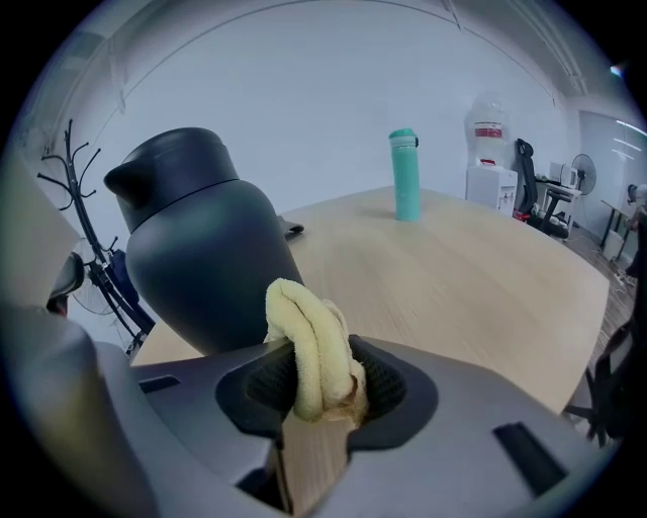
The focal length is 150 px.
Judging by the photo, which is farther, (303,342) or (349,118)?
(349,118)

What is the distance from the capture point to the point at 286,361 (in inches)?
3.29

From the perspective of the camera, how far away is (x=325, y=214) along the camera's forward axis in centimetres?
61.4

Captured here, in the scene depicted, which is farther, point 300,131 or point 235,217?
point 300,131

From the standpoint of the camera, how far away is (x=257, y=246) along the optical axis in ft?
0.308

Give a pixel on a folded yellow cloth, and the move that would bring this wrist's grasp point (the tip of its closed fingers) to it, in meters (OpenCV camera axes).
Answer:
(310,343), offset (-0.003, -0.001, -0.016)

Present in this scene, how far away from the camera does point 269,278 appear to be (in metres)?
0.115

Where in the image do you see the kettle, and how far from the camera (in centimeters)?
(196,249), 6.9 centimeters

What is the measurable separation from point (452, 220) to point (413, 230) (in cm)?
12.7

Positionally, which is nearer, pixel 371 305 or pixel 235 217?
pixel 235 217

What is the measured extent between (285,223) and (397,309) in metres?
0.408

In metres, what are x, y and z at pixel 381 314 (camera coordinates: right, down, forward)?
(0.067, 0.065, 0.175)

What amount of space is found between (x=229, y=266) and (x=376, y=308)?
0.548 ft

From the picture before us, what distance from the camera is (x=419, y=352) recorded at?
73 millimetres

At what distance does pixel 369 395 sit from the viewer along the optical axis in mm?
79

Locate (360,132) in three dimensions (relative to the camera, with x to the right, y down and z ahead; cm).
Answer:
(19.1, -72.6, 70.9)

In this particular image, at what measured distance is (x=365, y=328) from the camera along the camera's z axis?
0.538ft

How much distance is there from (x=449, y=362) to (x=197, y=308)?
0.472 ft

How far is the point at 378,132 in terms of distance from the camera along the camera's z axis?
0.710m
